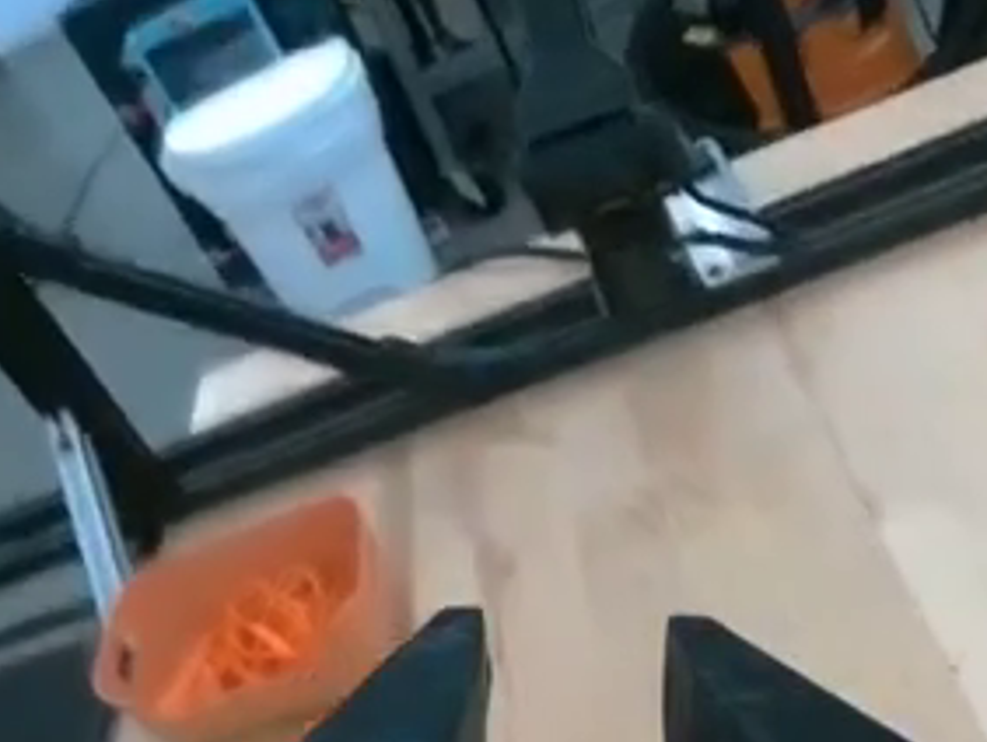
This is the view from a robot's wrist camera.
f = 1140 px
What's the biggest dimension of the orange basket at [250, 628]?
Looks like 6.3 in.
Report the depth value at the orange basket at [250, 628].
Close to 23.7 in.
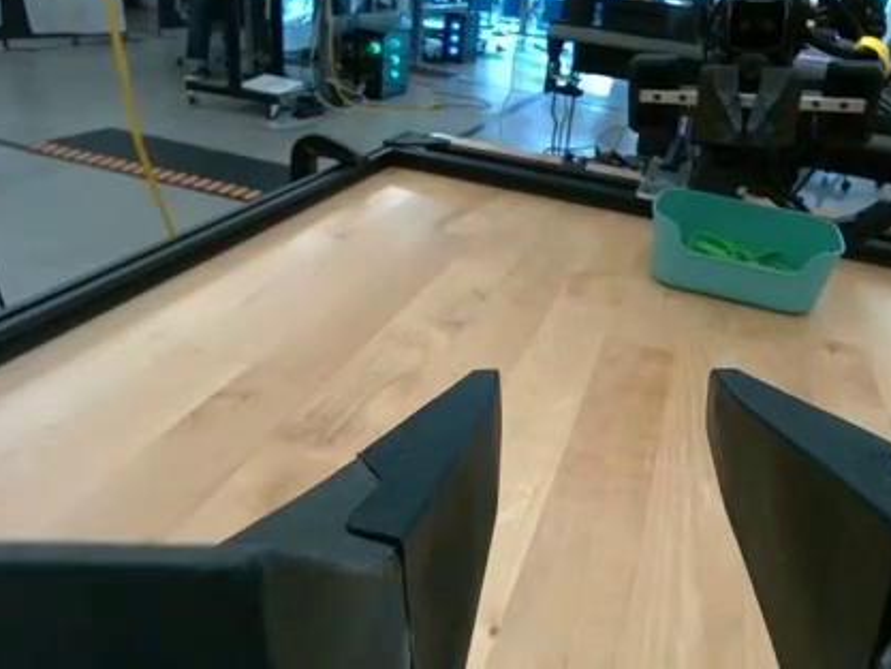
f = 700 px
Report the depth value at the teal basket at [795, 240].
Close to 24.2 in.
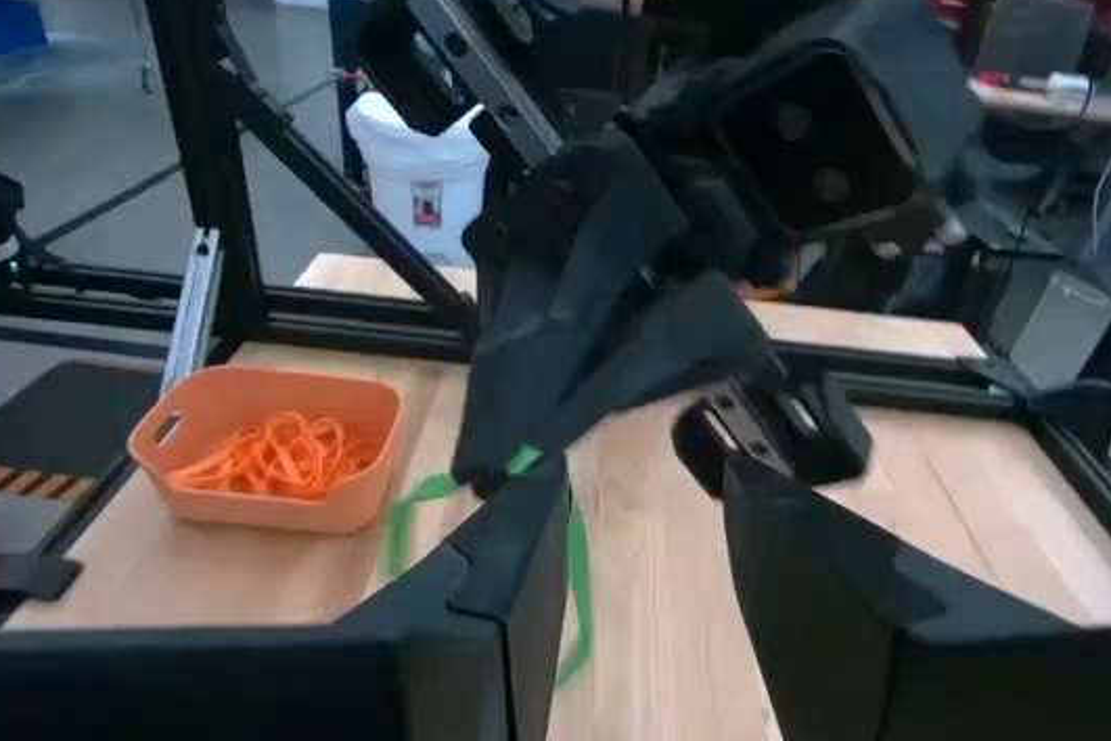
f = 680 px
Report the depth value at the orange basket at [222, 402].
Close to 18.5 in.
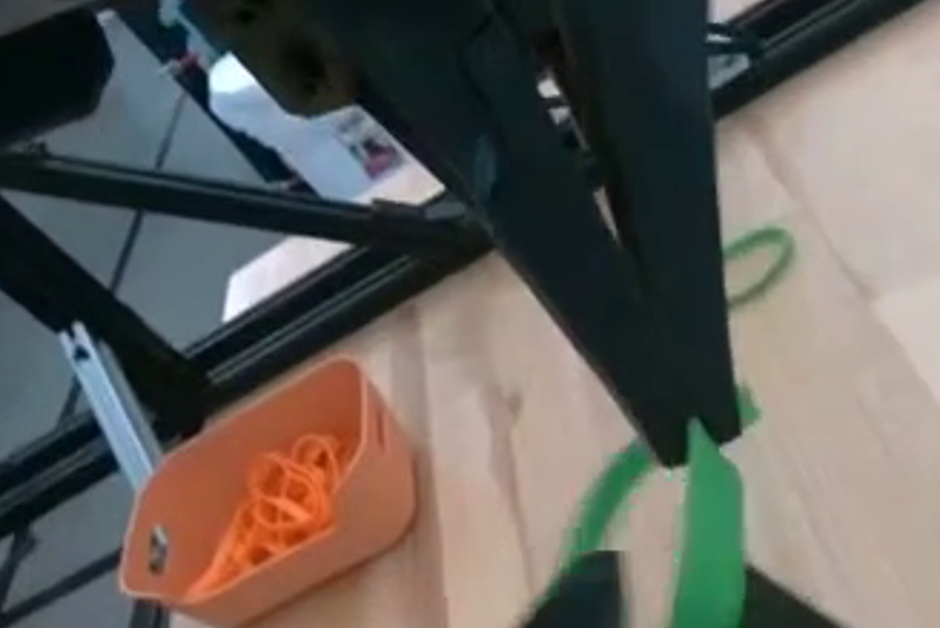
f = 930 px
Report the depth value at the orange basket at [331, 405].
Close to 19.8 in.
